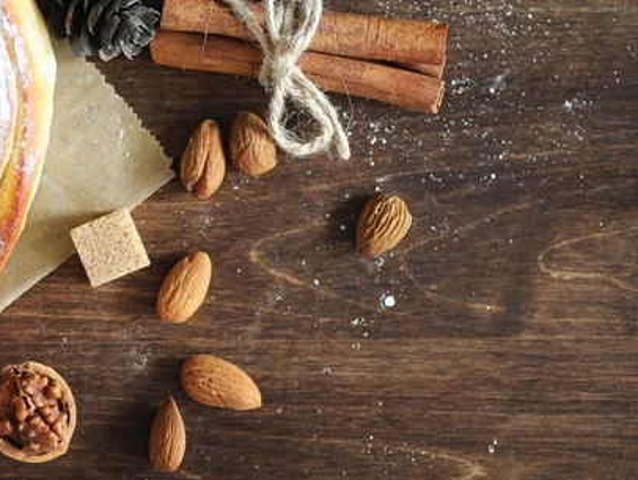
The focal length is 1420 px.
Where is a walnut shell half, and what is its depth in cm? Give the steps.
Location: (29, 413)
Edges: (2, 370), (55, 457)
Size in the image = √((55 - 2)² + (457 - 370)²) = 102 px
Actual size ≈ 2.9 cm
Distance = focal length × actual size / size in the image = 1420 × 2.9 / 102 = 40.4 cm
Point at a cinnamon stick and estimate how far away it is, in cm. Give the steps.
Location: (311, 68)
Edges: (151, 43), (440, 93)
Size in the image = √((440 - 151)² + (93 - 43)²) = 293 px
Actual size ≈ 8.6 cm
Distance = focal length × actual size / size in the image = 1420 × 8.6 / 293 = 41.7 cm
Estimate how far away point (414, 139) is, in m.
0.429
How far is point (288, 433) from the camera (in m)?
0.431
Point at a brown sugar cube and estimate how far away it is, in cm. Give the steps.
Location: (110, 247)
Edges: (76, 244), (145, 251)
Size in the image = √((145 - 76)² + (251 - 244)²) = 69 px
Actual size ≈ 2.0 cm
Distance = focal length × actual size / size in the image = 1420 × 2.0 / 69 = 41.2 cm
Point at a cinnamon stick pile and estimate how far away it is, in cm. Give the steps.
Location: (327, 59)
Edges: (161, 24), (443, 71)
Size in the image = √((443 - 161)² + (71 - 24)²) = 286 px
Actual size ≈ 8.4 cm
Distance = focal length × actual size / size in the image = 1420 × 8.4 / 286 = 41.7 cm
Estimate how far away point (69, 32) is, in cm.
40.5
